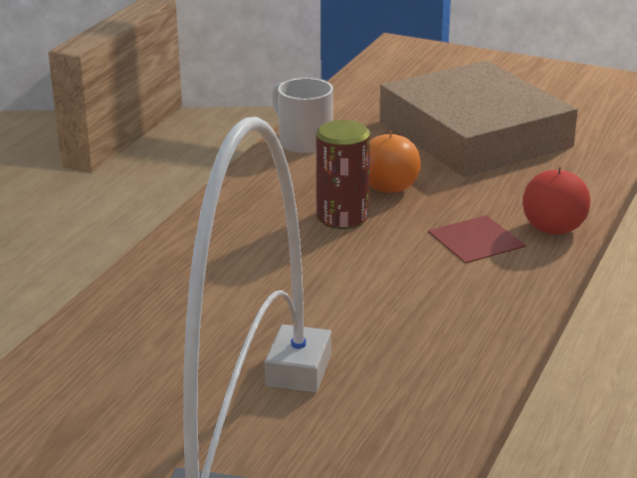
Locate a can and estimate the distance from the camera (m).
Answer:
[342, 173], 1.545 m

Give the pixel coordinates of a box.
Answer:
[477, 117]

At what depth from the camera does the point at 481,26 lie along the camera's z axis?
402.8 cm

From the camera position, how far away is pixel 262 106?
13.581ft

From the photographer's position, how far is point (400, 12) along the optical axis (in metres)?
3.375

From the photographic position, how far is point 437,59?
2.080m

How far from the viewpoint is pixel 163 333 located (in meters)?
1.387

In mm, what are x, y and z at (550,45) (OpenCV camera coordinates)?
(740, -617, 4066)

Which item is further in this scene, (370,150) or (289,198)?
(370,150)

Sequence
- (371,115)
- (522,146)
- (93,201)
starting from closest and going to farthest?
(522,146) < (371,115) < (93,201)

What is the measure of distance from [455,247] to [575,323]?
5.114 ft

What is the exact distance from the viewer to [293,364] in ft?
4.193

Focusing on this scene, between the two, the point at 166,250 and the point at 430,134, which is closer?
the point at 166,250

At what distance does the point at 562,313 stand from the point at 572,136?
43.5 cm

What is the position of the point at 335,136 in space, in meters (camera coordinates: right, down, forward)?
(0.021, -0.123, 1.534)

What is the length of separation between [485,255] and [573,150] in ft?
1.085

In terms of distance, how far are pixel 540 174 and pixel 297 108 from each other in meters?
0.368

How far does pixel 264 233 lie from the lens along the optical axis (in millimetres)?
1578

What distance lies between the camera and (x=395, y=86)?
183.5cm
